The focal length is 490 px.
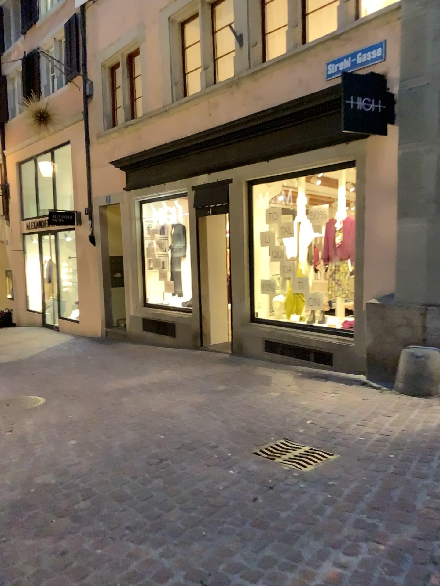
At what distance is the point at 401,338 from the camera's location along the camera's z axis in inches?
186

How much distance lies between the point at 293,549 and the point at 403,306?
3.09 m

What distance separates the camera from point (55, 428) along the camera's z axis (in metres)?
4.31

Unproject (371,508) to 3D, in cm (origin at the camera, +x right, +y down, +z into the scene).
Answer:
(80, 116, 255)

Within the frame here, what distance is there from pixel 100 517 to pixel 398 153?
13.4 ft

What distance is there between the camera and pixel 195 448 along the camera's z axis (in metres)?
3.60

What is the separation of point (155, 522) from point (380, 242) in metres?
3.51

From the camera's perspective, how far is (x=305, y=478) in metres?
2.97

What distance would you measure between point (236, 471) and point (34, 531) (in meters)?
1.23

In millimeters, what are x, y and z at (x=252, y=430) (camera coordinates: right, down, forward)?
(266, 1160, 3924)

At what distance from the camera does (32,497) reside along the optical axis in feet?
9.54

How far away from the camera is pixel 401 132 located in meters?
4.71

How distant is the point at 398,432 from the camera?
3.64m

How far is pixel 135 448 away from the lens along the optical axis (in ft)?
12.1

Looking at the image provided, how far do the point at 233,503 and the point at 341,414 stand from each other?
172 cm

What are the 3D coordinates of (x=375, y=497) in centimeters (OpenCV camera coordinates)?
(86, 115, 267)

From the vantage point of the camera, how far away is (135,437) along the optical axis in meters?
3.96
